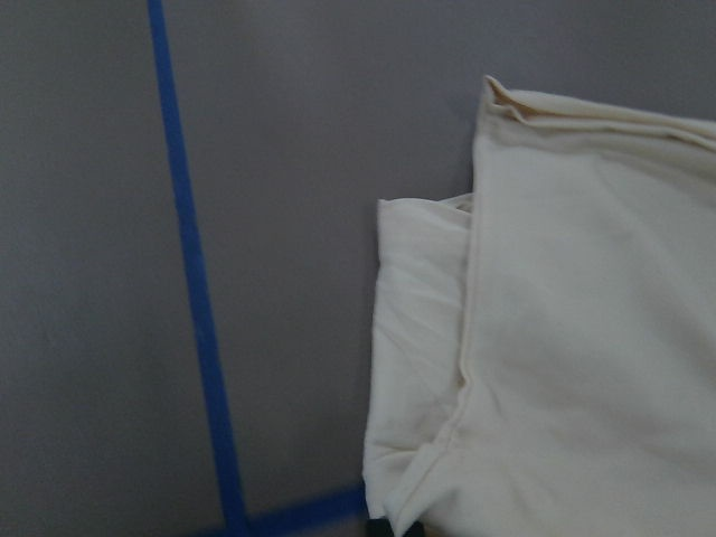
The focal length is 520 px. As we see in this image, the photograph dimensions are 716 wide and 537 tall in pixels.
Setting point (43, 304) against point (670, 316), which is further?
point (43, 304)

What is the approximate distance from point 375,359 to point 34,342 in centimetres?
15.7

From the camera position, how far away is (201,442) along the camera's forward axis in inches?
8.38

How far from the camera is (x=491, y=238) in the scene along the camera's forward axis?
0.775 ft

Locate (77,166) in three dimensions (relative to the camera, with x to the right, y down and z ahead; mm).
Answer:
(-148, -56, 274)

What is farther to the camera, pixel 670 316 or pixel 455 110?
pixel 455 110

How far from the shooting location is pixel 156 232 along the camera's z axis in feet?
0.836

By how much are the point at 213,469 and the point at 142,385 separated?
4.9 centimetres

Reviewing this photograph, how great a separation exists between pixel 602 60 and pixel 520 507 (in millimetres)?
225

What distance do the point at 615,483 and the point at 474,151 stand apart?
157 mm

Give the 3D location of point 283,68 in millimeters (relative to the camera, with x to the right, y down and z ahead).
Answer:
(-42, -113, 290)

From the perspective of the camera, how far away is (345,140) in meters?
0.268

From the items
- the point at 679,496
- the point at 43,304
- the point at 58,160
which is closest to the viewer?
the point at 679,496

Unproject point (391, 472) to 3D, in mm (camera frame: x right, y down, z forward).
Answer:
(12, 73, 189)

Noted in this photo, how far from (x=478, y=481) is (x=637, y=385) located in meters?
0.077

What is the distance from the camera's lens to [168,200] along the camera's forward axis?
0.262 meters

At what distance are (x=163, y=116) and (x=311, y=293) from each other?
0.135 m

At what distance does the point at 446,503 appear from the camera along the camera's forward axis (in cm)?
17.6

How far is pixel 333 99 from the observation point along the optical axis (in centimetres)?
27.9

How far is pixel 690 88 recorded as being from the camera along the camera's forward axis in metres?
0.261

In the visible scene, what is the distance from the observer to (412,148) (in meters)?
0.262

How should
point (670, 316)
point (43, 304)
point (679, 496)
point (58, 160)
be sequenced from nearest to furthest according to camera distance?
1. point (679, 496)
2. point (670, 316)
3. point (43, 304)
4. point (58, 160)

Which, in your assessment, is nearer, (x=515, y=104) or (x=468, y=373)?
(x=468, y=373)
